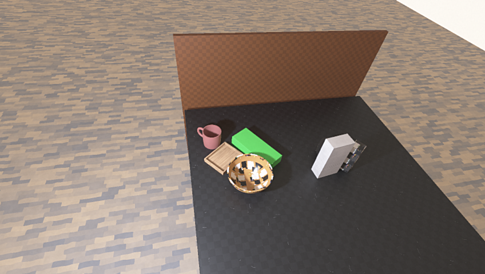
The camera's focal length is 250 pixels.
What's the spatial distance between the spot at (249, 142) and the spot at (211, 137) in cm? About 16.5 centimetres.
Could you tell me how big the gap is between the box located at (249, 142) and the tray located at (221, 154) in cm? About 1.6 centimetres.
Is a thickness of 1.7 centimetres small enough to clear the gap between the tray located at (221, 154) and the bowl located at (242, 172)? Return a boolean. True
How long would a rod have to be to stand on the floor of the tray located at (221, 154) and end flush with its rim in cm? About 1.3 centimetres.
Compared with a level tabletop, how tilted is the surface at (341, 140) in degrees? About 0 deg.
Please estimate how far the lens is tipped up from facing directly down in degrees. About 43 deg.
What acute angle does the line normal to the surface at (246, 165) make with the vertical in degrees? About 50 deg.
